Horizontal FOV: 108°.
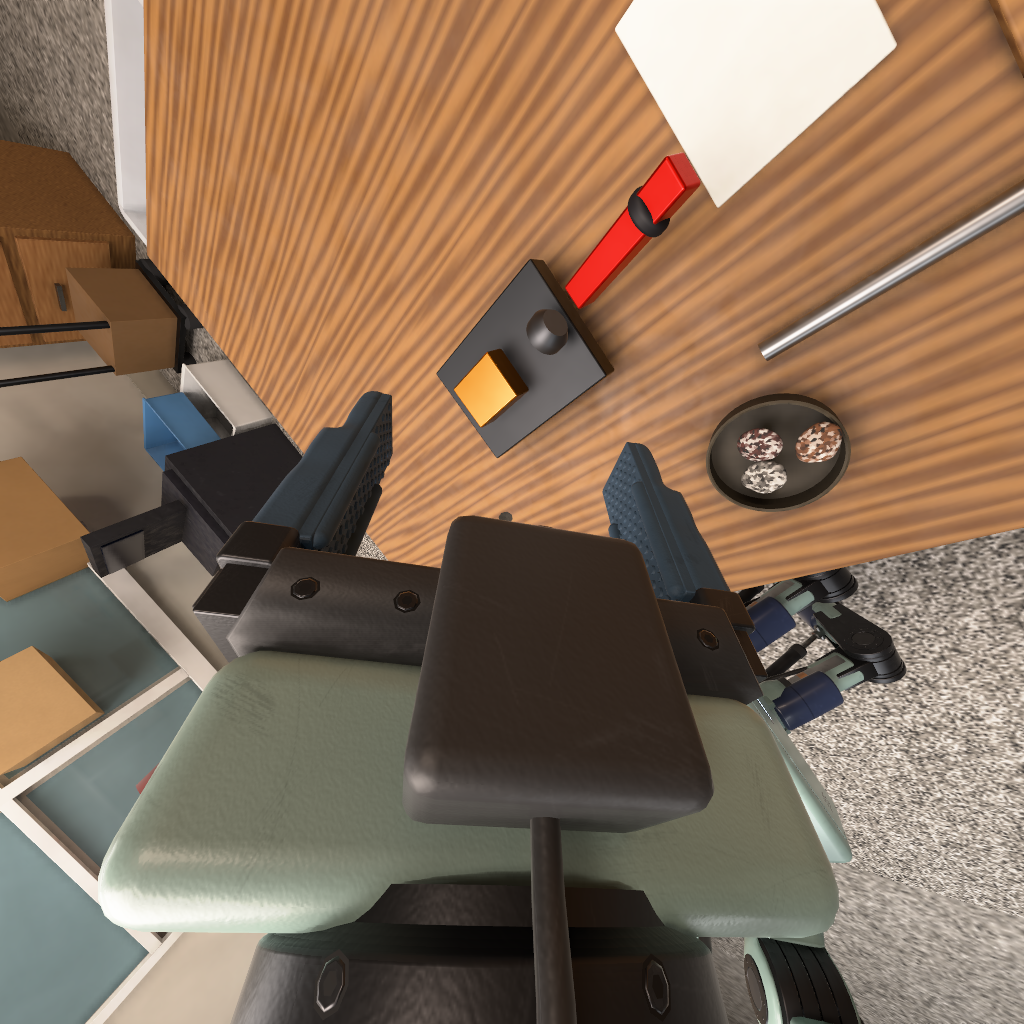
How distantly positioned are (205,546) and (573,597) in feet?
8.455

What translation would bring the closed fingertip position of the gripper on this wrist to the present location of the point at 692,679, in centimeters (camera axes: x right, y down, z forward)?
(3.5, 5.9, -8.7)

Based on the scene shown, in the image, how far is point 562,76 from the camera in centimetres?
28.4

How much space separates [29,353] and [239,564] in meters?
3.670

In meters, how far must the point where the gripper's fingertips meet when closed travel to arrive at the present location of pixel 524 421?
0.248

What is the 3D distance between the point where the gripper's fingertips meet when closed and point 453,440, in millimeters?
372

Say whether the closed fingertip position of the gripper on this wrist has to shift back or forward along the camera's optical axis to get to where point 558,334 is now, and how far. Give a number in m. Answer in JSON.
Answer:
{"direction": "forward", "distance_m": 0.150}

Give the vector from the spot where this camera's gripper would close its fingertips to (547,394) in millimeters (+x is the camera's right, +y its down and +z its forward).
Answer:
(37, -90, 211)

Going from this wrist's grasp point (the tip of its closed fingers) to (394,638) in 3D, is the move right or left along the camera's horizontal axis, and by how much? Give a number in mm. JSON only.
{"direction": "left", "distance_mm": 18}

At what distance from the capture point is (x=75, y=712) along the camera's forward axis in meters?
1.561

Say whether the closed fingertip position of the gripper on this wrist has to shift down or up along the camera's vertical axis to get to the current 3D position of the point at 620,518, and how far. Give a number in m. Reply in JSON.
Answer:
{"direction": "down", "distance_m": 0.030}

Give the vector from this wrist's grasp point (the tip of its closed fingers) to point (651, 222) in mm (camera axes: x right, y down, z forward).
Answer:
(82, -139, 55)

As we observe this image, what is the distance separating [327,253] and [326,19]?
0.629 ft

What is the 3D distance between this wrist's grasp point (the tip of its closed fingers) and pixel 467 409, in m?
0.251

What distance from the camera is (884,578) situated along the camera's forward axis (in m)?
1.011

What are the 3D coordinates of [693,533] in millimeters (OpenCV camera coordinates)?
(57, 7, 116)

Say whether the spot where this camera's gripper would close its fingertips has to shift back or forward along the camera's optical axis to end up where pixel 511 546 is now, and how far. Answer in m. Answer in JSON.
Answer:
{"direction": "back", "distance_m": 0.103}

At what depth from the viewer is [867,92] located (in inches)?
8.70

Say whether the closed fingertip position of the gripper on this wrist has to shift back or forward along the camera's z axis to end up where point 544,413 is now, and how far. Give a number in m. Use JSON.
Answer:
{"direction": "forward", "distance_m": 0.222}

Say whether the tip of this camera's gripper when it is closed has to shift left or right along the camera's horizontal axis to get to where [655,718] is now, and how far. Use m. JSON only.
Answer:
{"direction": "right", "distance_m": 0.017}
